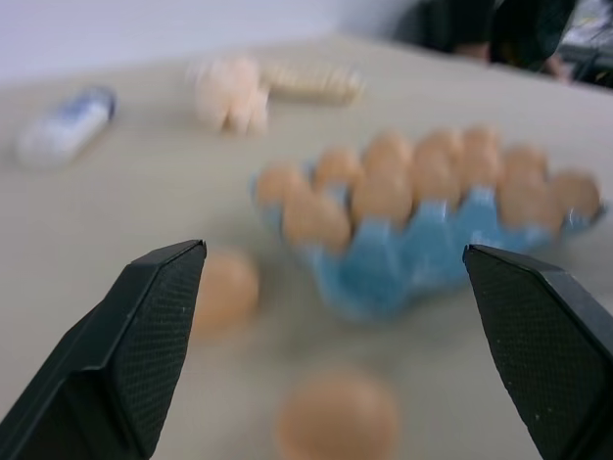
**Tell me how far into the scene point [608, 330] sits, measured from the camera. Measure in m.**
0.061 m, roughly.

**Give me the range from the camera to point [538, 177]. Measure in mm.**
Approximately 270 mm.

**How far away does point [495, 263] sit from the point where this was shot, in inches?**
Roughly 3.5 in from the viewpoint.

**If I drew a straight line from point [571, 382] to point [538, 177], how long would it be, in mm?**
Approximately 248 mm.

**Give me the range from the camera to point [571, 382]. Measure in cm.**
The depth is 6.3 cm.

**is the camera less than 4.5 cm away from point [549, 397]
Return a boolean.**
false

